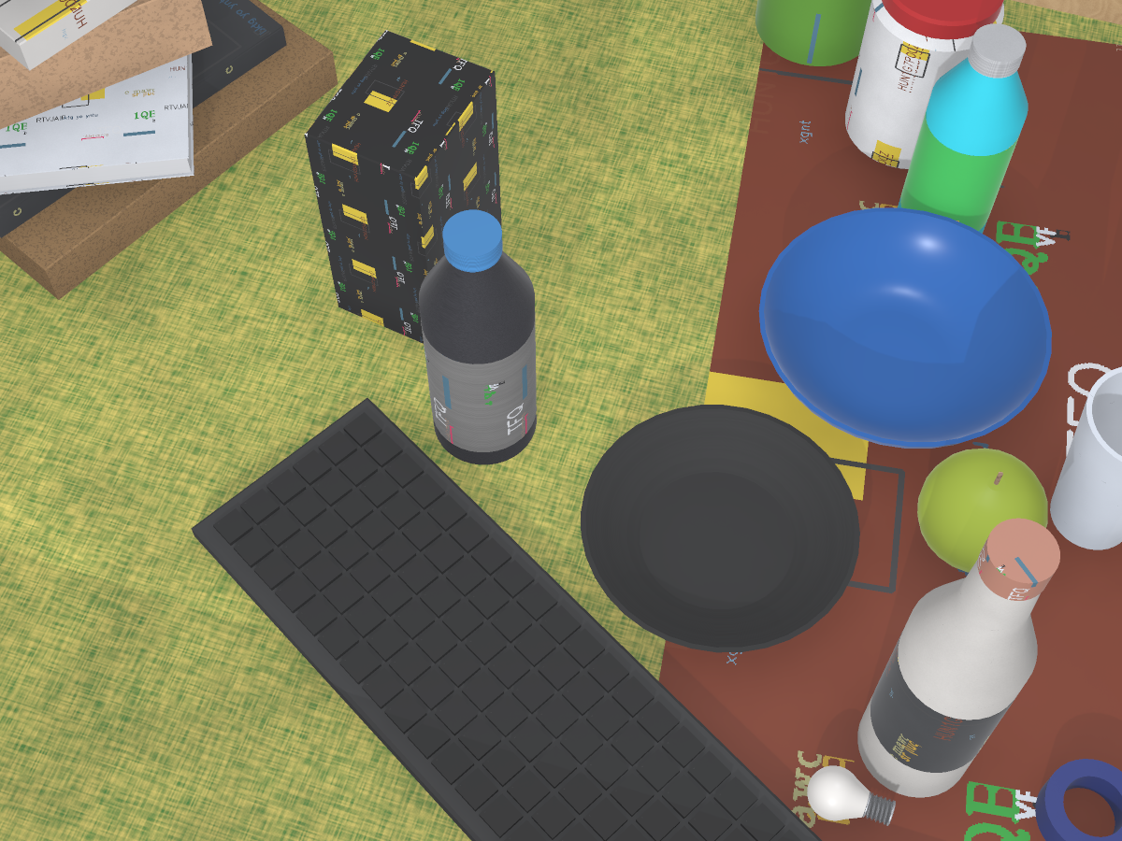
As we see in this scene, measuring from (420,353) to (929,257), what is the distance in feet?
1.068

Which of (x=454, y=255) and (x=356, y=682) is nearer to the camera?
(x=454, y=255)

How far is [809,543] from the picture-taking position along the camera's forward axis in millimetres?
900

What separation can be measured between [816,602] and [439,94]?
34.9 centimetres

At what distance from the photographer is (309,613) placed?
2.841ft

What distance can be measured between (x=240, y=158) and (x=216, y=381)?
6.97 inches

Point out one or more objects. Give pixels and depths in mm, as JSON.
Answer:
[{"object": "box", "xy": [401, 172], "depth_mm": 841}, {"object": "bowl", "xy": [905, 327], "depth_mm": 983}]

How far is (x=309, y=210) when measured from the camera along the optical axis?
1.035m

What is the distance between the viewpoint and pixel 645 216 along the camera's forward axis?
103.4 cm

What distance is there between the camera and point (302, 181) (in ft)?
3.436

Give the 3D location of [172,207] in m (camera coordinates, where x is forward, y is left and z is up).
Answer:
(1.030, 0.254, 0.139)

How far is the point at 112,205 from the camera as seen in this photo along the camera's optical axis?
0.995 m

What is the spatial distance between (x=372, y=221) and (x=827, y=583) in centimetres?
32.7

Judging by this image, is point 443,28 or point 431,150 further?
point 443,28

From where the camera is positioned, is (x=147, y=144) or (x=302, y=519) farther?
(x=147, y=144)

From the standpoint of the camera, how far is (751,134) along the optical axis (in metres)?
1.071

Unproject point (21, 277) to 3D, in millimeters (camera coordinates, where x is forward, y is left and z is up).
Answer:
(1005, 344, 91)

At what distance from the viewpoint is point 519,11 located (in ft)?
3.708
